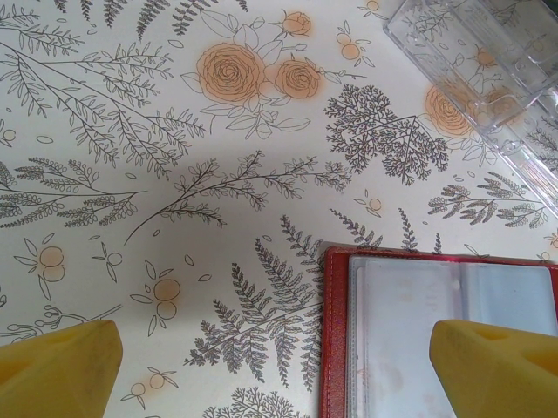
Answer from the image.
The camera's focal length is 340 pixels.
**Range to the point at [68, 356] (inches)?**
about 2.9 in

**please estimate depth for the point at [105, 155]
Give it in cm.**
about 18.0 cm

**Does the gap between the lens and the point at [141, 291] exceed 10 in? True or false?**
false

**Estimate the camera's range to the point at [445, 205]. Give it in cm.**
about 21.1 cm

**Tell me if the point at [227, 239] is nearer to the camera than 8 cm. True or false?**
false

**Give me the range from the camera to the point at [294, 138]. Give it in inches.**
about 7.9 in

